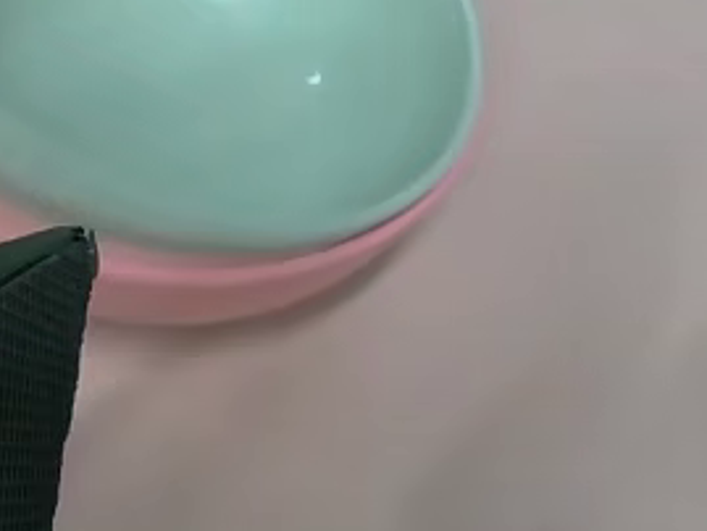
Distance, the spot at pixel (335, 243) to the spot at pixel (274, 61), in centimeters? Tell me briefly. Looks like 7.8 centimeters.
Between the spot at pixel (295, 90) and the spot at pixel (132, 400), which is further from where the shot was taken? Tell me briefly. the spot at pixel (295, 90)
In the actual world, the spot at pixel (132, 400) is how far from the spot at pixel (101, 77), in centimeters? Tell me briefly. Roughly 8.0 centimeters.
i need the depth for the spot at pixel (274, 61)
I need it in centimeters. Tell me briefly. 26.2 centimeters or so.
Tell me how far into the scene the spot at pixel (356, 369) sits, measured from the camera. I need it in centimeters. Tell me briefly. Roughly 23.6 centimeters from the viewpoint.
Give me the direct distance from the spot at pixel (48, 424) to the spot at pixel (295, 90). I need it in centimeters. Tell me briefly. Somewhere around 18.0 centimeters.
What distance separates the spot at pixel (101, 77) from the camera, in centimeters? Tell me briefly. 24.6 centimeters.
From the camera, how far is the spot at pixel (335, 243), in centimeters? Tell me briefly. Looks like 20.3 centimeters.
